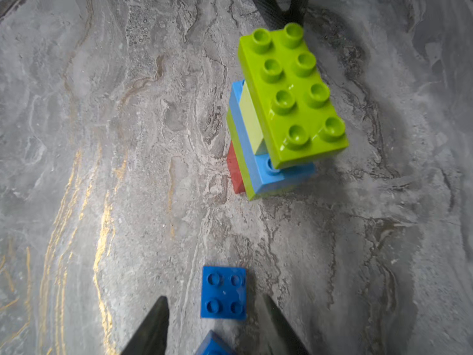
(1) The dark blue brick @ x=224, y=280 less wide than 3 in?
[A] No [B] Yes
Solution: [B]
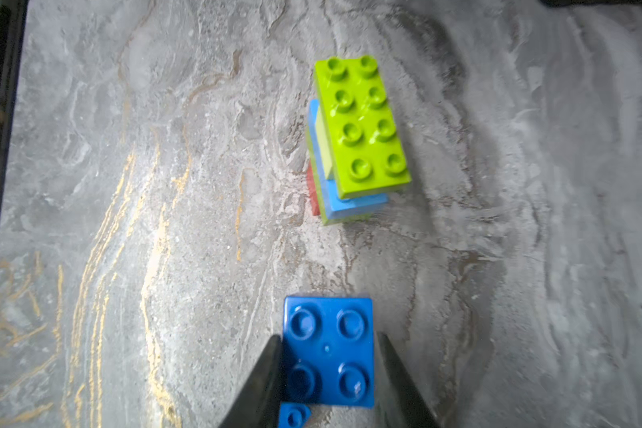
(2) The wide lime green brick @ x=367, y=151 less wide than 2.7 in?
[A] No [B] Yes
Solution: [B]
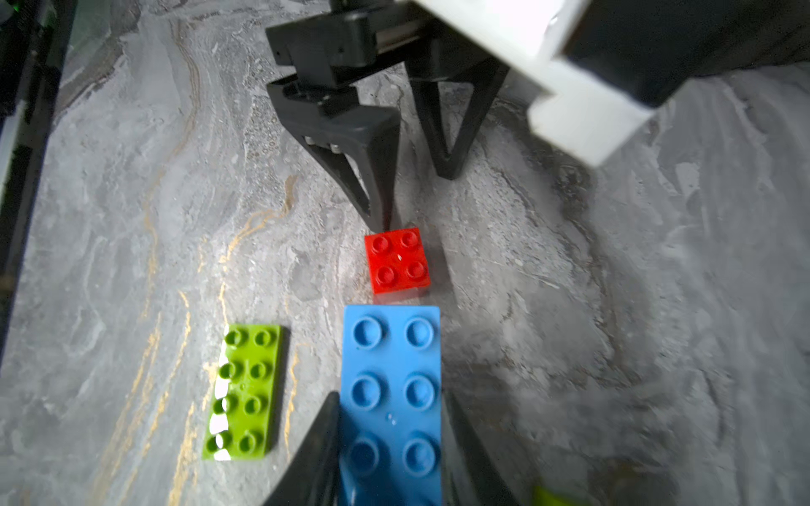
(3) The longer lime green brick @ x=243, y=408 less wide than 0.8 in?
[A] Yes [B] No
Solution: [B]
